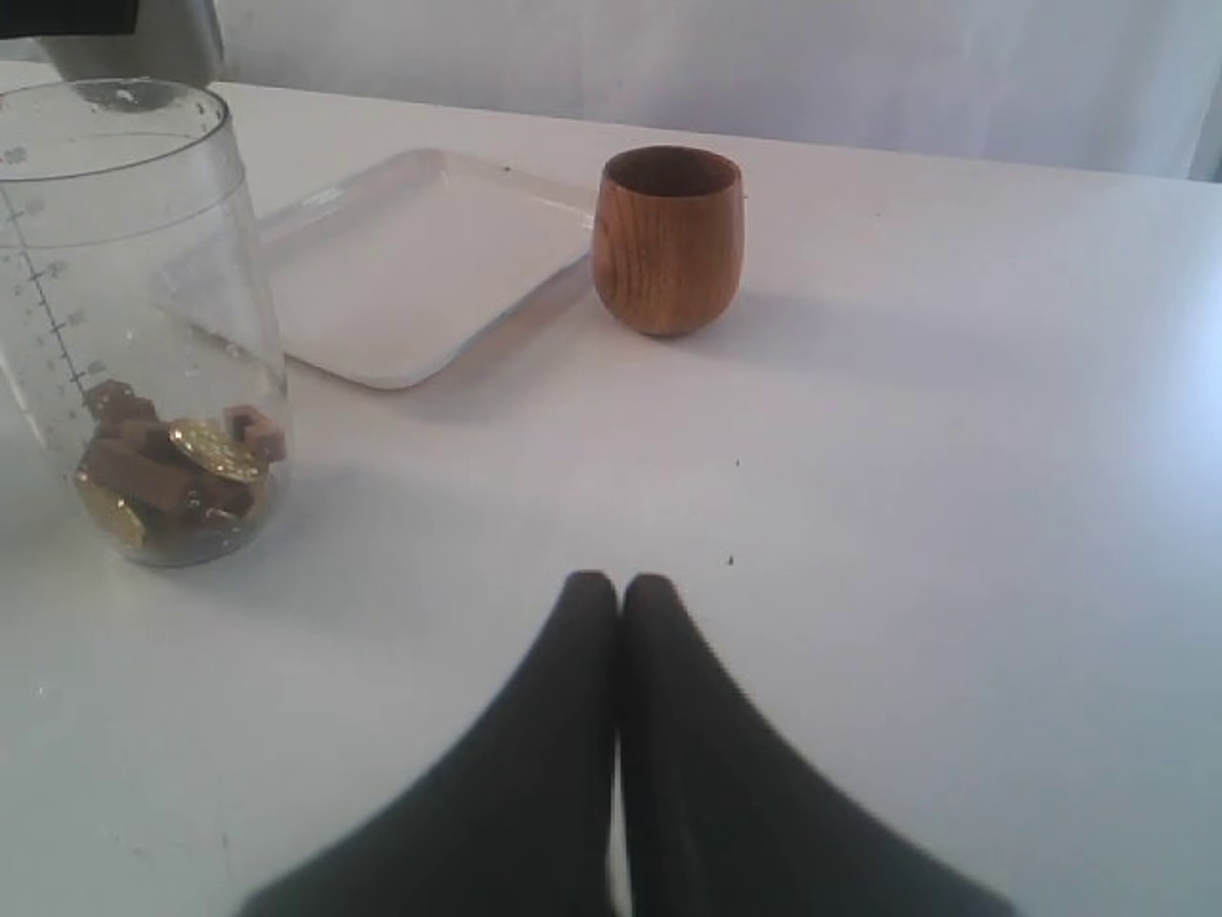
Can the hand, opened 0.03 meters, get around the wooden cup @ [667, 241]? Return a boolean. False
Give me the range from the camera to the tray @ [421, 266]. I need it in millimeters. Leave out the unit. 526
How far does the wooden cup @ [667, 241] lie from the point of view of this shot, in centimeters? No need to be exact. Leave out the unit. 43
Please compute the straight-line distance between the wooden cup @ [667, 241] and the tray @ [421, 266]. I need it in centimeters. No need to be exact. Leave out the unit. 16
